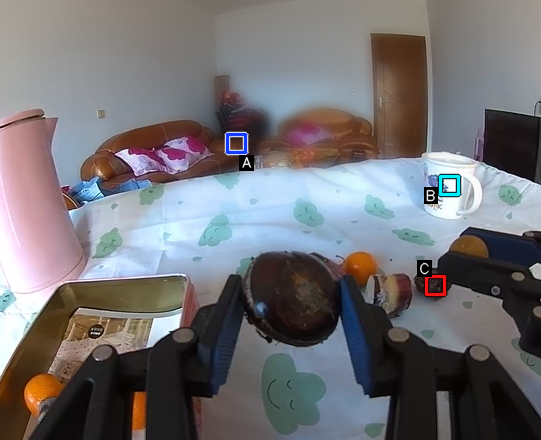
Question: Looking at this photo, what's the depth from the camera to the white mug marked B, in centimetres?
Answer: roughly 36.3 centimetres

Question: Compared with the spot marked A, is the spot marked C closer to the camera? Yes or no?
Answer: yes

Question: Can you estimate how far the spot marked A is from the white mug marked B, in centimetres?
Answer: roughly 339.4 centimetres

